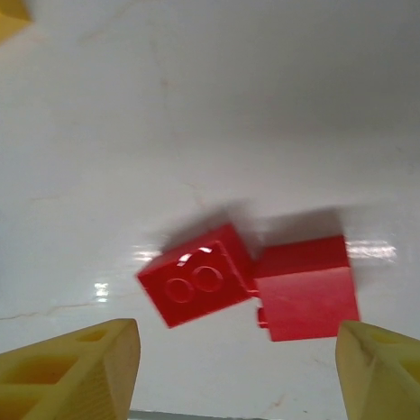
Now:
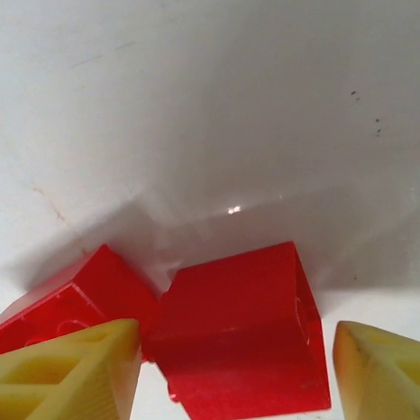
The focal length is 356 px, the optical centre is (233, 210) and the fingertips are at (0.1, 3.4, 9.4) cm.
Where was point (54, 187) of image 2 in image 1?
[200, 184]
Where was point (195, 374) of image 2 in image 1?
[278, 305]
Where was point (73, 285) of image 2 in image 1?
[217, 241]
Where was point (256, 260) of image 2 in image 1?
[320, 243]
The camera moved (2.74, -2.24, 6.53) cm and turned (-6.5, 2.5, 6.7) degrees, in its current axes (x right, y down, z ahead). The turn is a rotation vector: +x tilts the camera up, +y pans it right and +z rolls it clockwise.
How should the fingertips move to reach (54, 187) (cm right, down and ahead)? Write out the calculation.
In image 1: (200, 184)
Lens distortion: small
With the camera's turn undone = (200, 184) rotated by (6.5, -2.5, -6.7) degrees = (178, 148)
Shift in x = 178 − 54 = 124 px
Pixels from centre = 178 − 233 = -55 px
Depth = (focal length × move right − pixels from centre × move ahead) / shift = (356 × 2.74 − (-55) × 6.53) / 124 = (975.44 − (-359.15)) / 124 = 1334.59 / 124 = 10.8 cm
Right of the camera = (x − centre x) × depth / focal length = (54 − 233) × 10.8 / 356 = -5.4 cm
Down from the camera = (y − centre y) × depth / focal length = (187 − 210) × 10.8 / 356 = -0.7 cm
From the fingertips = (right, down, depth) − fingertips = (-5.4, -0.7, 10.8) − (0.1, 3.4, 9.4) = (-5.5, -4.1, 1.4) cm
Between the fingers? no
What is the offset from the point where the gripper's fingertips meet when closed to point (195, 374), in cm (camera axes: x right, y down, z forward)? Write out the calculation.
In image 1: (278, 305)
Lens distortion: small
With the camera's turn undone = (278, 305) rotated by (6.5, -2.5, -6.7) degrees = (270, 258)
Shift in y = 258 − 374 = -116 px
Pixels from centre = 258 − 210 = 48 px
Depth = (focal length × move down − pixels from centre × move ahead) / shift = (356 × (-2.24) − 48 × 6.53) / (-116) = (-797.44 − 313.44) / (-116) = -1110.88 / (-116) = 9.6 cm
Right of the camera = (x − centre x) × depth / focal length = (195 − 233) × 9.6 / 356 = -1.0 cm
Down from the camera = (y − centre y) × depth / focal length = (374 − 210) × 9.6 / 356 = 4.4 cm
From the fingertips = (right, down, depth) − fingertips = (-1.0, 4.4, 9.6) − (0.1, 3.4, 9.4) = (-1.1, 1.0, 0.2) cm
Between the fingers? maybe
